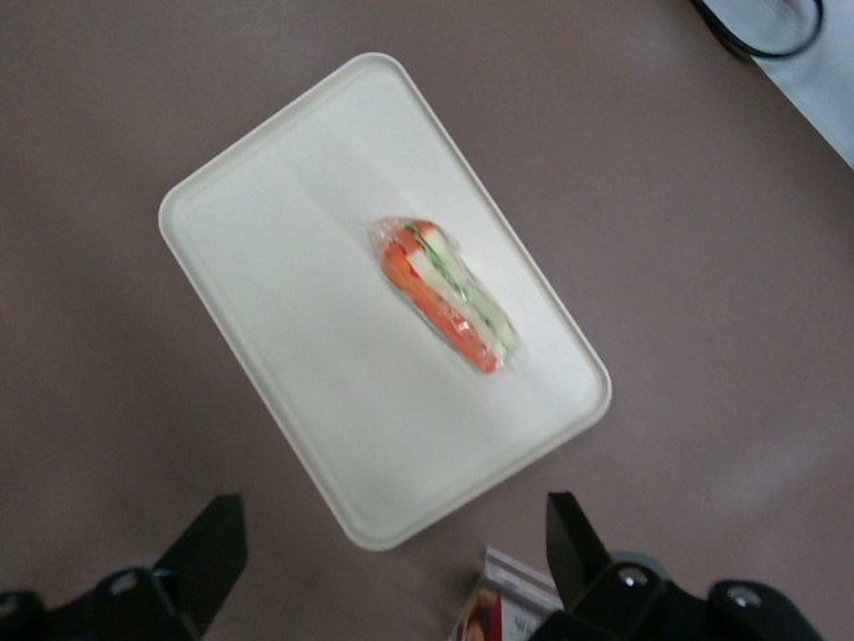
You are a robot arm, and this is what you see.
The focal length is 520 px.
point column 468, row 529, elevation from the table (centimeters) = 0.0
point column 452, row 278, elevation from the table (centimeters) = 7.7
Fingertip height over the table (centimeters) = 29.9
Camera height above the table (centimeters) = 45.3
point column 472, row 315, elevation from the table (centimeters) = 4.4
